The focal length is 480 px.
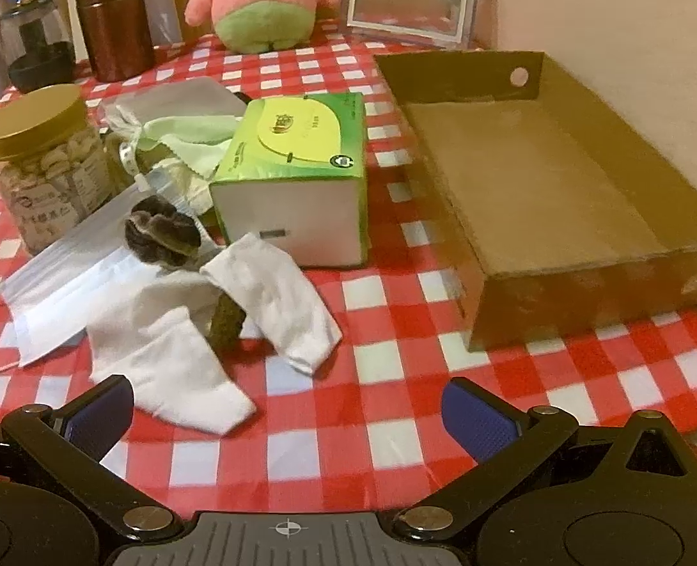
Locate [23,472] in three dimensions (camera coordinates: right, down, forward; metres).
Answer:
(-0.063, 0.039, 0.074)

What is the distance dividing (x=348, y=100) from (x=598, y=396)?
11.06 inches

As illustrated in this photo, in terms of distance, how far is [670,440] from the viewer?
0.256ft

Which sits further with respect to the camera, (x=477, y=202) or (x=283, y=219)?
(x=477, y=202)

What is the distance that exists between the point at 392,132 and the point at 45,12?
0.622 meters

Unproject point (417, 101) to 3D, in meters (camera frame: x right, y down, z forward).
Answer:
(0.083, -0.206, 0.518)

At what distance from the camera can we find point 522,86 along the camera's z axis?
1.693 feet

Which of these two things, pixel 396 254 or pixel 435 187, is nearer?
pixel 435 187

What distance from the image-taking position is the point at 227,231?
0.321 meters

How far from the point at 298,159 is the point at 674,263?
259mm

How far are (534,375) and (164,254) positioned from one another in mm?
253

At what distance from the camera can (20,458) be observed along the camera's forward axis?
0.072m

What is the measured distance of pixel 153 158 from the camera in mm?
349

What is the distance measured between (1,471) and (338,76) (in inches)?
24.01

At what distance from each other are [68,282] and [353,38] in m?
0.587

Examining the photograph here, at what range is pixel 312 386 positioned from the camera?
0.911 feet

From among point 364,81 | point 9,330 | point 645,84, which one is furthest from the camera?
point 364,81

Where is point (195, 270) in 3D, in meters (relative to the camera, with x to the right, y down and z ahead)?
(-0.106, -0.008, 0.321)

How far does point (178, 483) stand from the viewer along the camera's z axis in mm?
234

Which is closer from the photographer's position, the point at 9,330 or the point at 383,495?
the point at 383,495

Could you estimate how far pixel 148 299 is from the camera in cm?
27.5

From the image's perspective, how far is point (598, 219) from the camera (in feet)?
1.229

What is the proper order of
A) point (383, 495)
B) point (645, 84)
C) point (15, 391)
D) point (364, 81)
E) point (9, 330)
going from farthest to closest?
point (364, 81) → point (645, 84) → point (9, 330) → point (15, 391) → point (383, 495)
